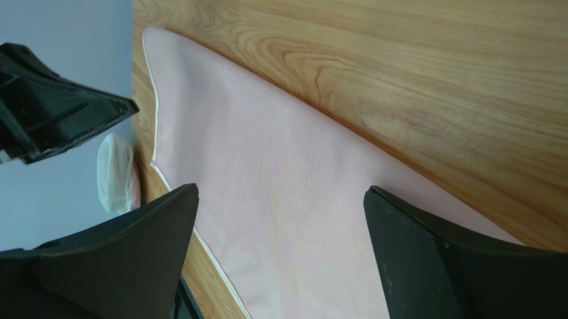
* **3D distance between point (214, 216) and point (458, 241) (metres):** 0.304
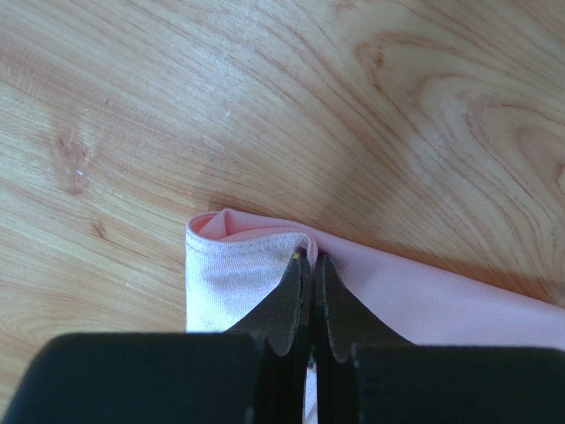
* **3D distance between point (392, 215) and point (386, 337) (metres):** 0.070
